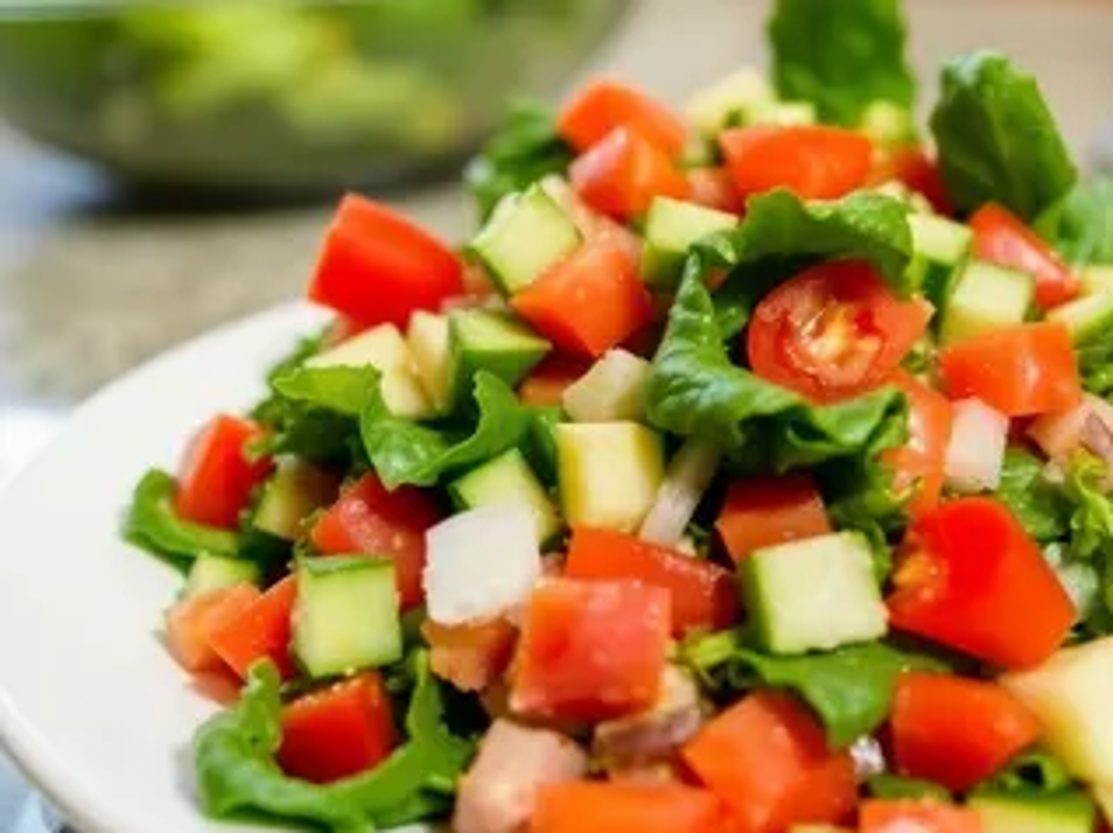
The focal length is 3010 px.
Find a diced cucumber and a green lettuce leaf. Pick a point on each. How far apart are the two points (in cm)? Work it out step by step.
Diced cucumber: pixel (1093, 708), depth ~ 46.2 cm
Green lettuce leaf: pixel (344, 799), depth ~ 45.6 cm
Difference across the image ~ 11.5 cm
Depth difference = 46.2 - 45.6 = 0.6 cm
Total distance = sqrt(difference across the image**2 + depth difference**2) = sqrt(11.5**2 + 0.6**2) = 11.5 cm
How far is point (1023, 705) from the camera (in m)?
0.469
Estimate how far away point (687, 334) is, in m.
0.509
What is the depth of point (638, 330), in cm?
54.2
